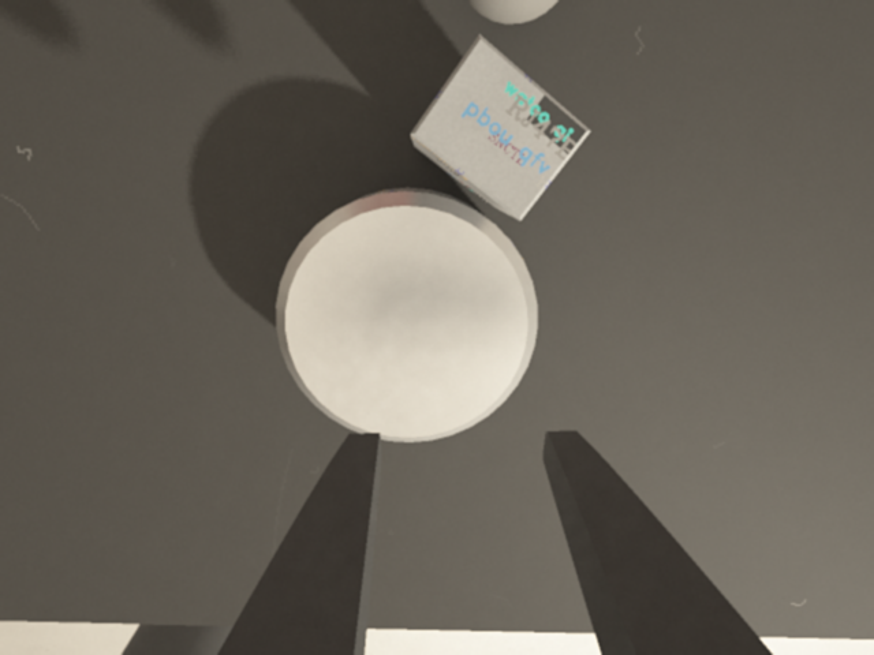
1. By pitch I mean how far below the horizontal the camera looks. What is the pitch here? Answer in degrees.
73 deg.
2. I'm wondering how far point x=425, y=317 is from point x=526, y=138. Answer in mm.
66mm.
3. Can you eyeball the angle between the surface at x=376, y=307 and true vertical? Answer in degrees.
90 deg.
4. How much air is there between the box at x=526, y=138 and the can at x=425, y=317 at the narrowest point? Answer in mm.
4mm.
